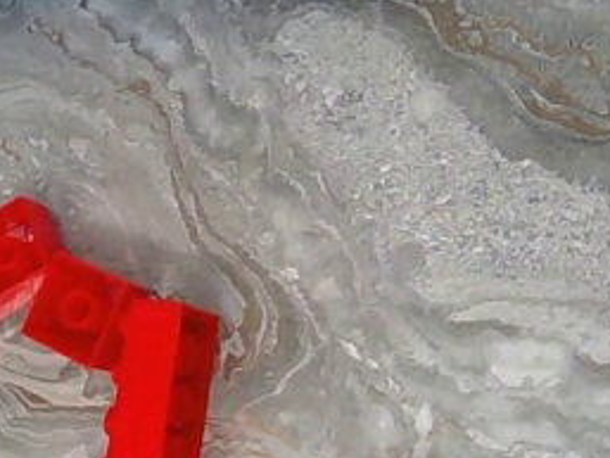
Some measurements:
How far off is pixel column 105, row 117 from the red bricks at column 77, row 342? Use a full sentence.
The estimated distance from pixel column 105, row 117 to the red bricks at column 77, row 342 is 0.092m.
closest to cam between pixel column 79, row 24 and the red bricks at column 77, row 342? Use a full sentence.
Comparing pixel column 79, row 24 and the red bricks at column 77, row 342, the smaller distance from the camera belongs to the red bricks at column 77, row 342.
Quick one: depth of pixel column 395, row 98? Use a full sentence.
The range from the camera to pixel column 395, row 98 is 0.329m.
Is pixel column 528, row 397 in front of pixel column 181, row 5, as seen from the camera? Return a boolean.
True
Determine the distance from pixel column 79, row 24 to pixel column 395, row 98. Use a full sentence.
In the real scene, pixel column 79, row 24 and pixel column 395, row 98 are separated by 0.139m, point to point.
